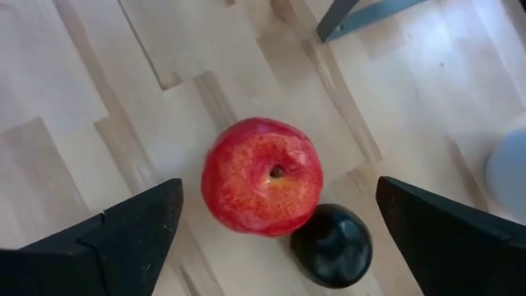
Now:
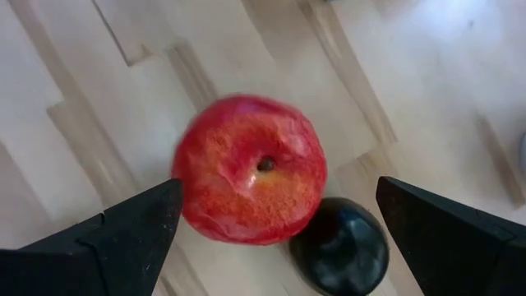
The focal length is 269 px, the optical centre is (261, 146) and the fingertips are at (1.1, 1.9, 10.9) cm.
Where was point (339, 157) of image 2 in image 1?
[333, 171]
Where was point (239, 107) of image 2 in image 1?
[258, 127]
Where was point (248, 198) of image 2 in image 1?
[264, 197]
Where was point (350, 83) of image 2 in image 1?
[343, 109]
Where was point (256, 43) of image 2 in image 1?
[268, 74]
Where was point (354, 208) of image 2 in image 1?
[345, 212]
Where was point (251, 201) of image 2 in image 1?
[265, 199]
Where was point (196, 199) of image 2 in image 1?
[224, 197]
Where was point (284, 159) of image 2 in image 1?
[291, 168]
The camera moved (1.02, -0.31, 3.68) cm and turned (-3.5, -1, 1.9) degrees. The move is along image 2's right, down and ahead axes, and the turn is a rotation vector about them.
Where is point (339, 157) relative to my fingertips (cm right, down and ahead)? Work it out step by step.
Match in image 1: (333, 171)
Lens distortion: small
Without the rotation = (333, 171) rotated by (3.5, 1, -1.9) degrees = (338, 152)
Disparity in y = 152 − 157 = -5 px, too small to triangulate
Estimated depth ≈ 19.1 cm
Right of the camera = (x − centre x) × depth ÷ focal length = (339 − 261) × 19.1 ÷ 269 = 5.5 cm
Down from the camera = (y − centre y) × depth ÷ focal length = (157 − 146) × 19.1 ÷ 269 = 0.8 cm
From the fingertips = (right, down, depth) − fingertips = (5.5, 0.8, 19.1) − (1.1, 1.9, 10.9) = (4.4, -1.1, 8.2) cm
Would the fingertips close on that exact spot? no
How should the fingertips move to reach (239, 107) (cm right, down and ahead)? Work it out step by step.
Match in image 1: (258, 127)
Lens distortion: small
Without the rotation = (258, 127) rotated by (3.5, 1, -1.9) degrees = (262, 110)
Disparity in x = 262 − 239 = 23 px
Pixels from centre = 262 − 261 = 1 px
Depth = (focal length × move right − pixels from centre × move ahead) ÷ disparity = (269 × 1.02 − 1 × 3.68) ÷ 23 = (274.38 − 3.68) ÷ 23 = 270.7 ÷ 23 = 11.8 cm
Right of the camera = (x − centre x) × depth ÷ focal length = (239 − 261) × 11.8 ÷ 269 = -1.0 cm
Down from the camera = (y − centre y) × depth ÷ focal length = (107 − 146) × 11.8 ÷ 269 = -1.7 cm
From the fingertips = (right, down, depth) − fingertips = (-1.0, -1.7, 11.8) − (1.1, 1.9, 10.9) = (-2.1, -3.6, 0.9) cm
Would the fingertips close on that exact spot? no
